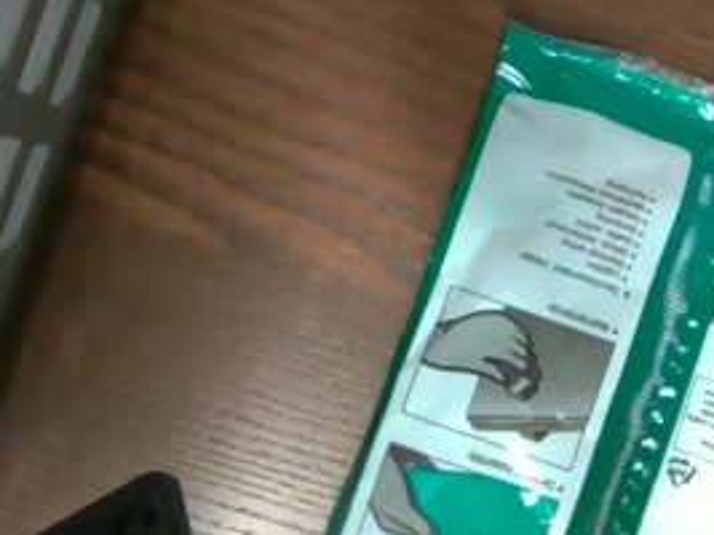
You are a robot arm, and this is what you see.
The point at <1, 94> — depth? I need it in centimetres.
about 18.4 cm

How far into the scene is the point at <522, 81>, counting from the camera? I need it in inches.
about 9.9 in

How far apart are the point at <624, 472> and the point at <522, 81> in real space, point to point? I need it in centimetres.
about 11.8 cm

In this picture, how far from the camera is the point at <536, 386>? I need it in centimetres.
about 24.6 cm

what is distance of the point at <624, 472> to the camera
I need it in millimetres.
about 243 mm

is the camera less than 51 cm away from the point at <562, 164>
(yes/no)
yes

